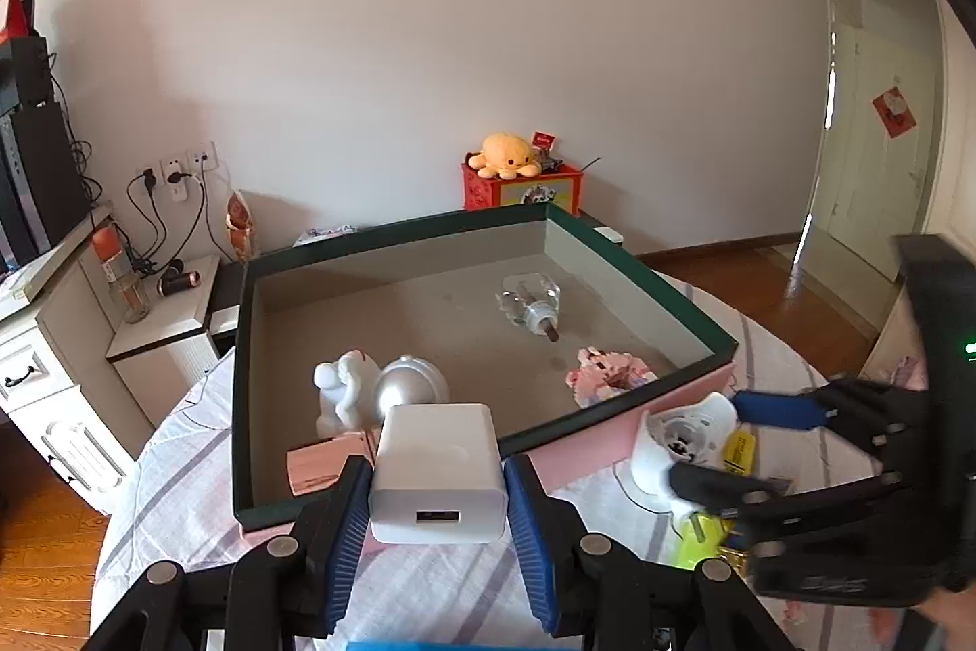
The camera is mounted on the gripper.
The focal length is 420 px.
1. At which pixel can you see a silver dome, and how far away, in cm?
[410, 381], 21.5 centimeters
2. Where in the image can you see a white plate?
not found
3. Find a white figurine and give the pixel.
[343, 394]
